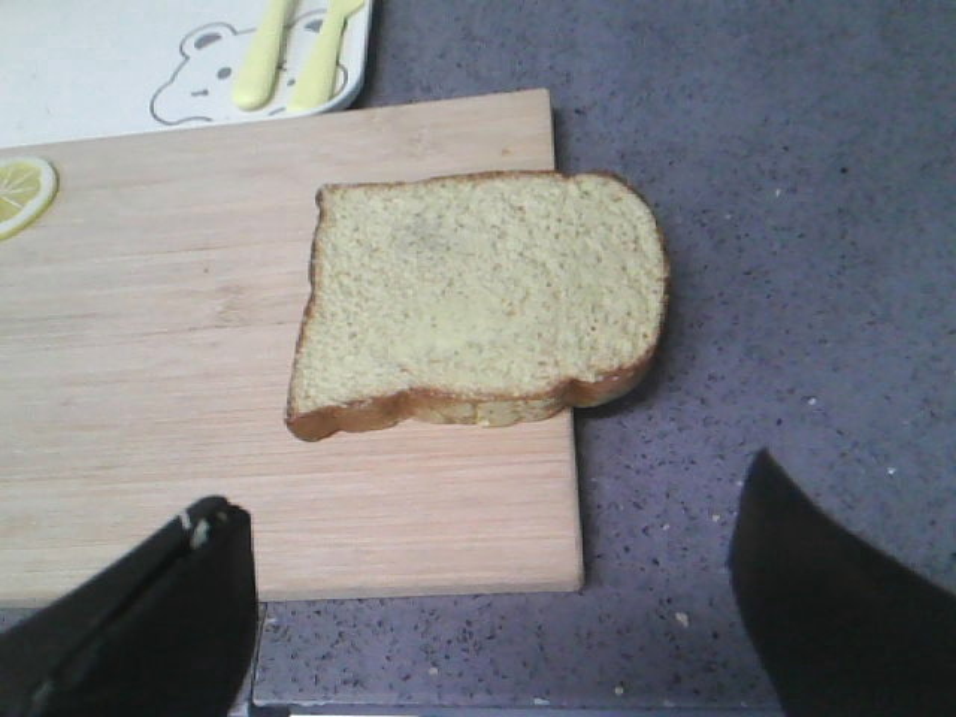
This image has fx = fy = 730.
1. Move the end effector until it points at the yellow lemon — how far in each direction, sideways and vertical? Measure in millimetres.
231 millimeters to the left and 16 millimeters up in the gripper's frame.
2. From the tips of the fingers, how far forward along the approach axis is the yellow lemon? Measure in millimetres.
Approx. 281 millimeters.
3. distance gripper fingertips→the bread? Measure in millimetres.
Approximately 169 millimeters.
